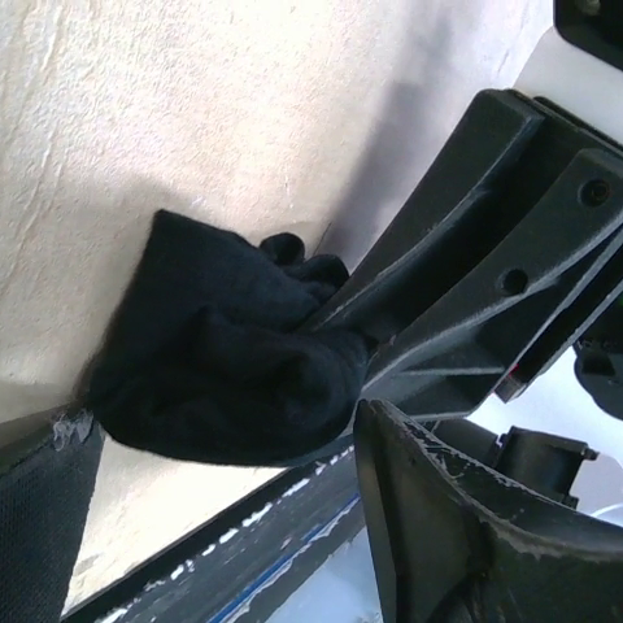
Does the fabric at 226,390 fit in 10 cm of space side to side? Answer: Yes
